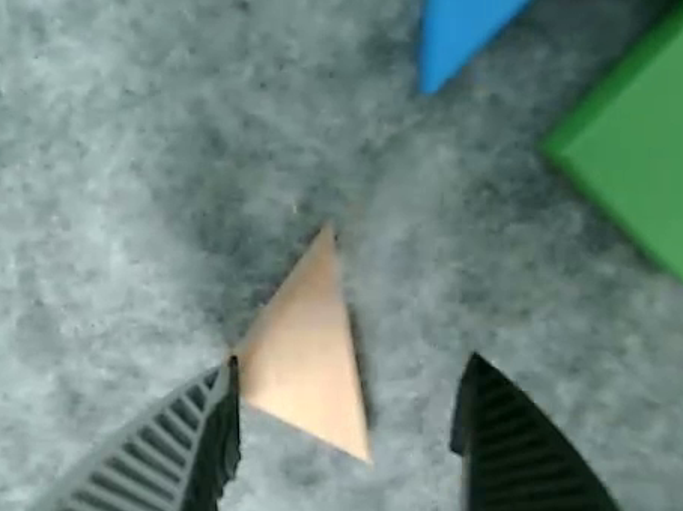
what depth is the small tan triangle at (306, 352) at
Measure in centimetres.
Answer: 12.4 cm.
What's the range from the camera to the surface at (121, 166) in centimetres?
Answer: 10.8 cm.
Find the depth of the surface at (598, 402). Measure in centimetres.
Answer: 13.6 cm.
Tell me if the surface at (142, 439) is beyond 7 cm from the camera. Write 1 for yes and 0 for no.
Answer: 1
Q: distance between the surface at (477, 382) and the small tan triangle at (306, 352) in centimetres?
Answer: 3.1 cm.
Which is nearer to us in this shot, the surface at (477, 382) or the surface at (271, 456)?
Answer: The surface at (477, 382).
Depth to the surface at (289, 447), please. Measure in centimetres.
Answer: 13.5 cm.
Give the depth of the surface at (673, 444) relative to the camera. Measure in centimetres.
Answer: 14.2 cm.
